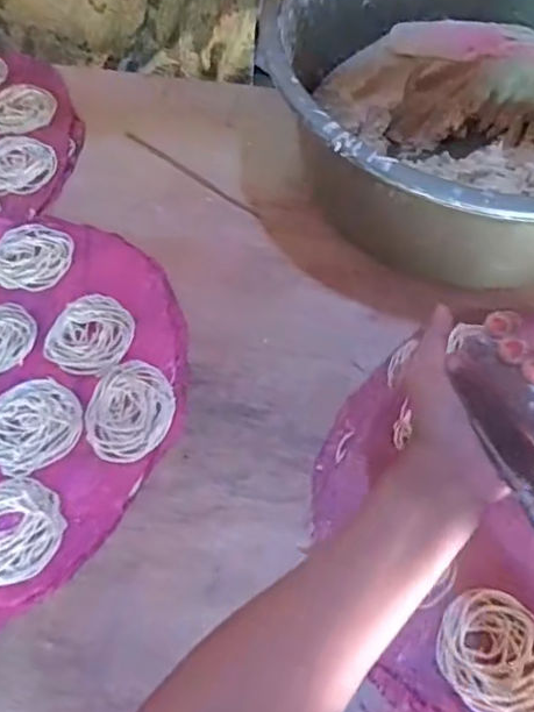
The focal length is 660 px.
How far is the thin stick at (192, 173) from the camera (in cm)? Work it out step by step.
Edge pixels: (125, 132), (259, 218)
Physical span ≈ 16.8 cm
Span in pixels = √((259 - 125)² + (218 - 132)²) = 159 px
Distance = focal length × physical span / span in pixels = 660 × 16.8 / 159 = 69.7 cm
